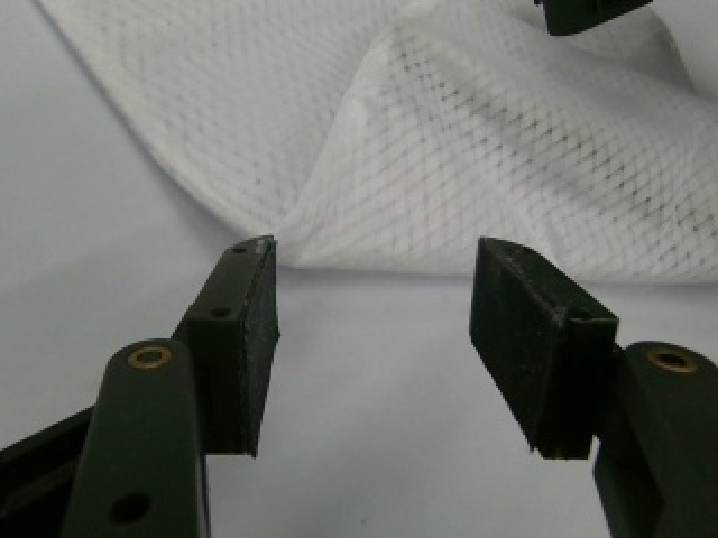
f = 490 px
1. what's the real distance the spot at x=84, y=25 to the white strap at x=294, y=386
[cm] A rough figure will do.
I'd need a view that shows the white strap, and this one doesn't.
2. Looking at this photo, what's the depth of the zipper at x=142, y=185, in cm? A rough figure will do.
I can't tell, because I don't see any zipper.
